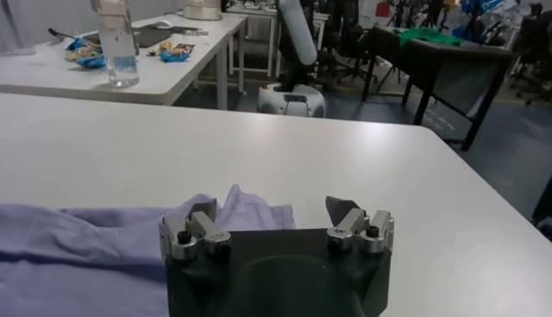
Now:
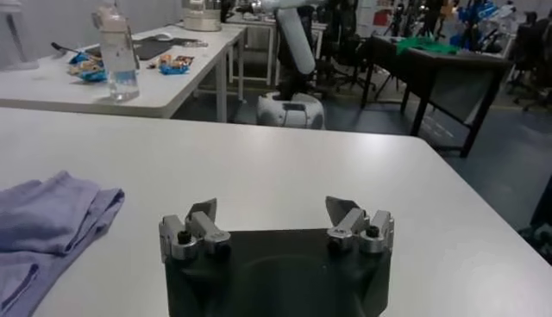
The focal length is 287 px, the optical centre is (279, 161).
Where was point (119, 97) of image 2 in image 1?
[118, 84]
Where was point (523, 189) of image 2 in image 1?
[524, 183]
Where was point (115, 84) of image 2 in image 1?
[114, 71]
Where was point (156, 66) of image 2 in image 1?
[156, 54]
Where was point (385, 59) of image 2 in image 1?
[387, 50]
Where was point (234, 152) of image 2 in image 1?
[237, 139]
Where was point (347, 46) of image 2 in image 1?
[349, 38]
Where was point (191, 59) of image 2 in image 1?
[192, 46]
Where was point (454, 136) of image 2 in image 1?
[455, 129]
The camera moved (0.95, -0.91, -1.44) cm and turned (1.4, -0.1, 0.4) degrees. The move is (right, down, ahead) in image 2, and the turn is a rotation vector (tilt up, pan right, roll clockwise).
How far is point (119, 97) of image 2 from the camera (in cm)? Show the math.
Same point in image 1: (118, 84)
Lens distortion: small
With the camera's turn undone = (118, 84) rotated by (-1.4, 0.1, -0.4) degrees = (119, 93)
Shift in y = 93 - 97 = -4 px, too small to triangulate
Depth by eye: about 71.0 cm
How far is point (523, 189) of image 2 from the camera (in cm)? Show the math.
Same point in image 1: (524, 183)
Lens distortion: small
With the camera's turn undone = (524, 183) rotated by (-1.4, 0.1, -0.4) degrees = (526, 188)
Shift in x = 526 - 523 = 3 px, too small to triangulate
Depth by eye: about 200.5 cm
